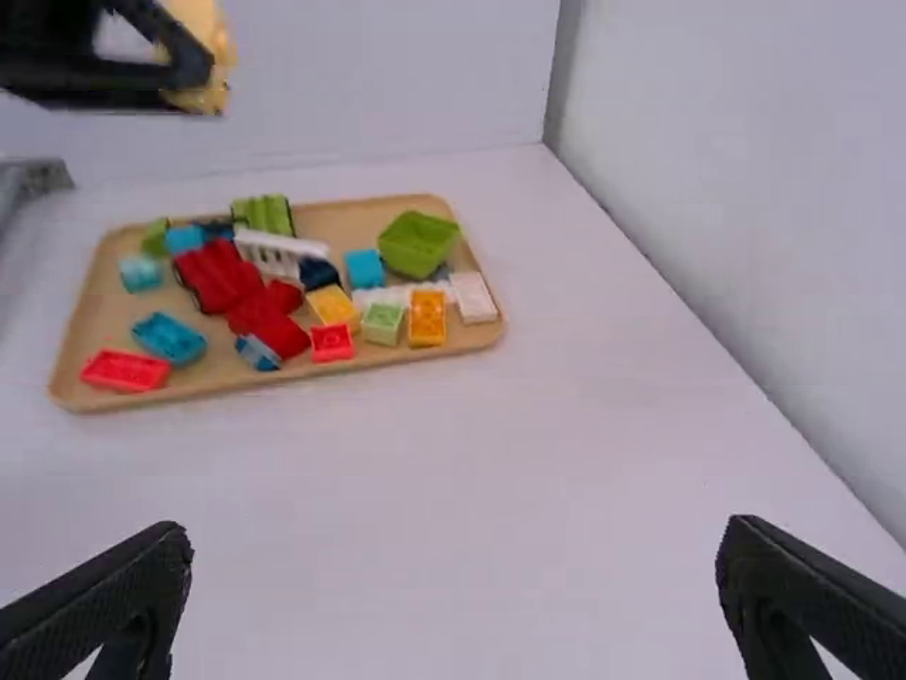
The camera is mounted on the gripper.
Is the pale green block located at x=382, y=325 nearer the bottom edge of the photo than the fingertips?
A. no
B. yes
A. no
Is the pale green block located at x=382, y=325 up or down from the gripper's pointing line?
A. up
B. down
B. down
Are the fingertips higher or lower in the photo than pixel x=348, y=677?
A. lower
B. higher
B. higher
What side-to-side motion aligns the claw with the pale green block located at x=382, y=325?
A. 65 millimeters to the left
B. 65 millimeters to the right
A. 65 millimeters to the left
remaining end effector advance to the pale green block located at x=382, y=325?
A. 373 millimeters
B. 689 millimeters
A. 373 millimeters
